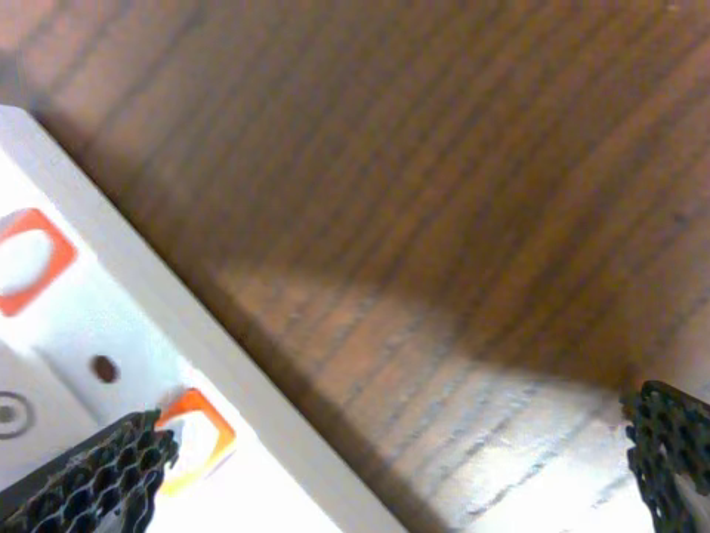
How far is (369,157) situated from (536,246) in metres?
0.040

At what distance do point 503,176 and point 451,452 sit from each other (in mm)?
64

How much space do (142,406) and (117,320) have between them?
0.019 metres

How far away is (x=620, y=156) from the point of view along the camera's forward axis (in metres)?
0.088

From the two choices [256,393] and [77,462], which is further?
[256,393]

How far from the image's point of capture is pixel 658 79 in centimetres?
8.4

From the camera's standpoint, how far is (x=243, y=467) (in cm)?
10.5

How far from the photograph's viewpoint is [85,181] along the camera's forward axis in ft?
0.405

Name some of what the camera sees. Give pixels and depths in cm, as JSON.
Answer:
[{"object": "power strip", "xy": [42, 341], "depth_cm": 10.8}]

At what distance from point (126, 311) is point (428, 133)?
7.5 centimetres

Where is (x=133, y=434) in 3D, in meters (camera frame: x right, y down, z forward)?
(-0.041, 0.031, 0.090)

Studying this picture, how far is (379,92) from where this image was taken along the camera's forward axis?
10.0 cm

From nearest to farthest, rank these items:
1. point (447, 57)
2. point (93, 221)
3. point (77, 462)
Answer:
1. point (77, 462)
2. point (447, 57)
3. point (93, 221)

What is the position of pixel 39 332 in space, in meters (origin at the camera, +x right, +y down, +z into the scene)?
(-0.069, 0.014, 0.108)

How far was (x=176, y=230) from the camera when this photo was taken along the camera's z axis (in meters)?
0.121

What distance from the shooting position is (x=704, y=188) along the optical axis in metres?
0.085

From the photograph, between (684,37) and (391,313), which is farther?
(391,313)

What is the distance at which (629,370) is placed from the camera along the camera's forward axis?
9.5 cm
